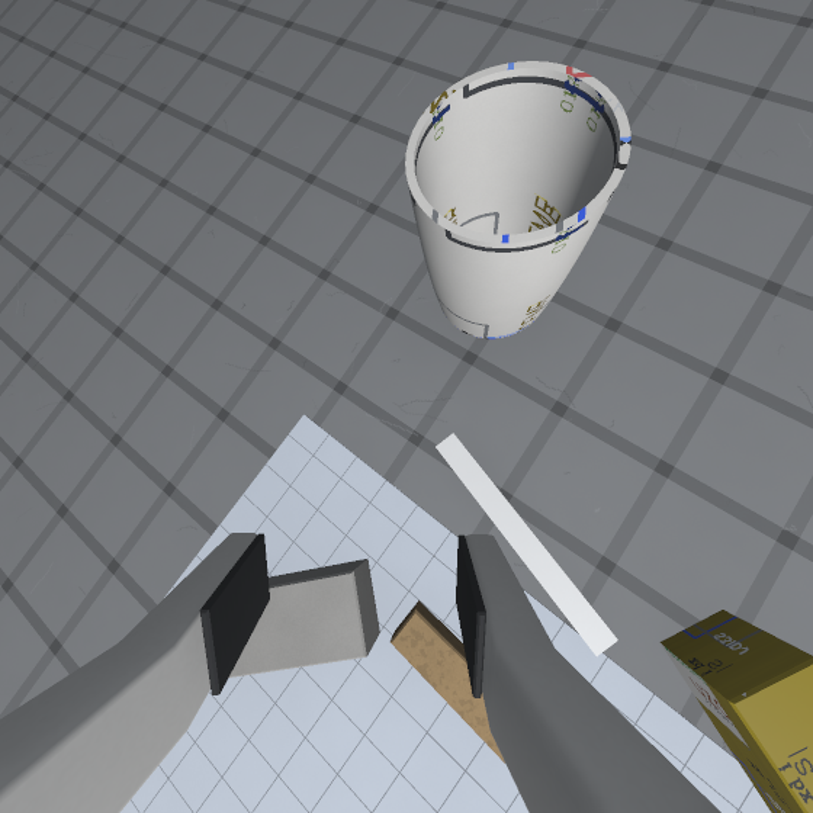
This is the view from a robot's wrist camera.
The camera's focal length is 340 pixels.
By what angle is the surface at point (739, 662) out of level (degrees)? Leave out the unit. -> 90
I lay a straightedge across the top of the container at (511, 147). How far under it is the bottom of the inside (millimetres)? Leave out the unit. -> 74
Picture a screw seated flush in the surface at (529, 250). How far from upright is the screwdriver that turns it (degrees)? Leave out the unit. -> 90
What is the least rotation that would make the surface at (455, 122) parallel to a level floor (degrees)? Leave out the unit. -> 90
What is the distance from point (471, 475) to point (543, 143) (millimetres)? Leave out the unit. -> 137
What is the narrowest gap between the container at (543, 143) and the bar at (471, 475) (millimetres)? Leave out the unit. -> 51
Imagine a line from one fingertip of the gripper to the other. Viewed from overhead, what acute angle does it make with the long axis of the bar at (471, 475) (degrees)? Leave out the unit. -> 53
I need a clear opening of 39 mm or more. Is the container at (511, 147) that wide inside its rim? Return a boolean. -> True
